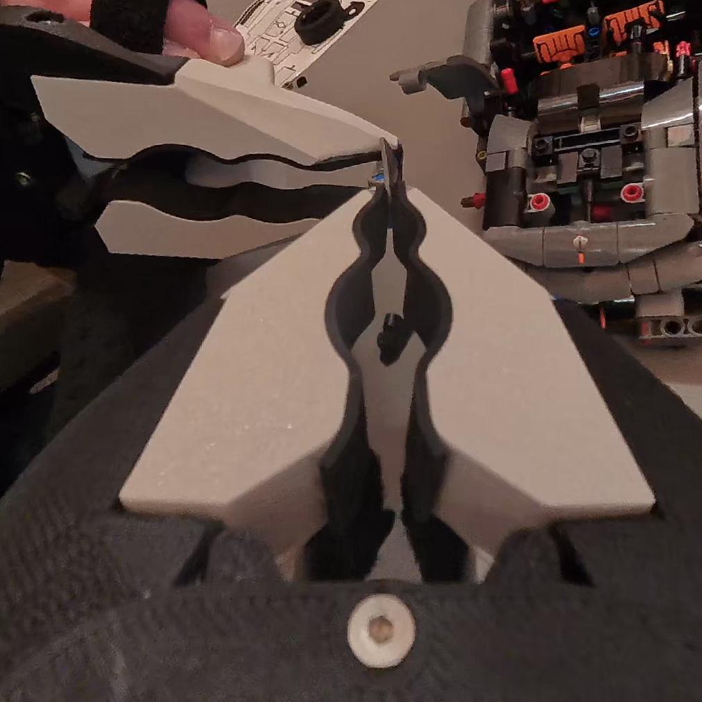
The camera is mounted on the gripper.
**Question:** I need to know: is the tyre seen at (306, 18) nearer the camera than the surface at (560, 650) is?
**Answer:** no

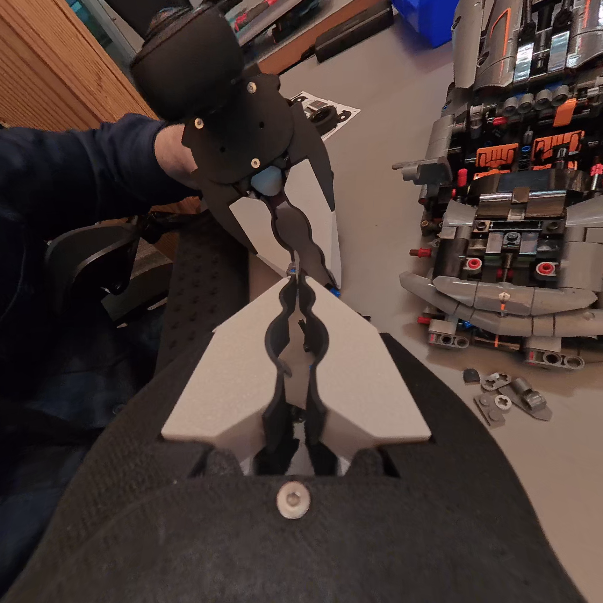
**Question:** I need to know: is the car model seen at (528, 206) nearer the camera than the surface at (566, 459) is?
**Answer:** no

